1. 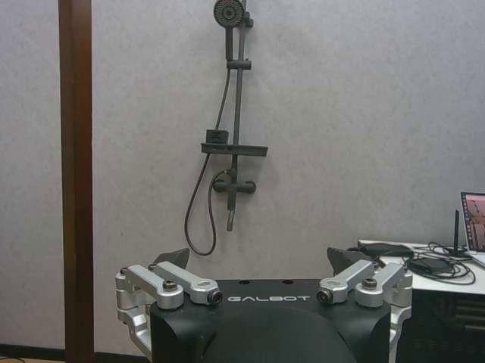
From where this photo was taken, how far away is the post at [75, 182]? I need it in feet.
1.7
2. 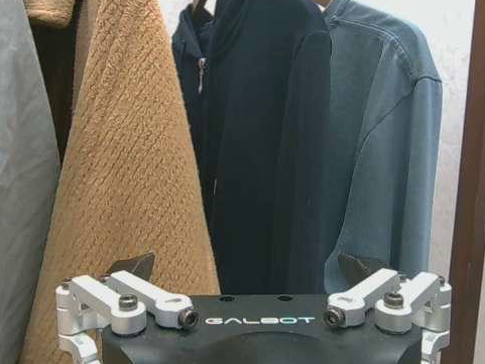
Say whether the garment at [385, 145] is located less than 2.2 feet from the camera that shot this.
yep
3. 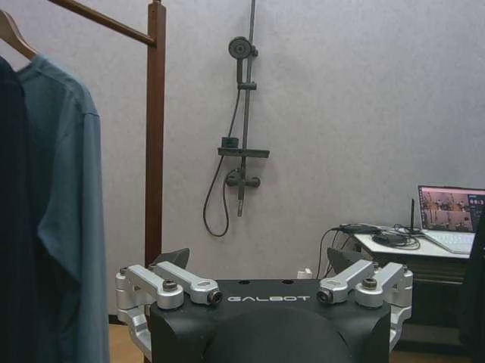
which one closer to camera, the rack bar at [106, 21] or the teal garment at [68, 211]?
teal garment
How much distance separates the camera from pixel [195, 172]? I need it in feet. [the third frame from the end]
4.5
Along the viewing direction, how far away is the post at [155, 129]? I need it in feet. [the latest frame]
2.8
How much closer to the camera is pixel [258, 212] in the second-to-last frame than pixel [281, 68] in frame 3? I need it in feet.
4.1
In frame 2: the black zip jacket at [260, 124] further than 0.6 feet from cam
yep
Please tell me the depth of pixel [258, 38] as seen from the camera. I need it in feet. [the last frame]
5.4
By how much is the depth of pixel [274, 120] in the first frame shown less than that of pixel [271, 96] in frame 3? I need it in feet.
1.1
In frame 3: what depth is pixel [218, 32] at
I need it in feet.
5.4
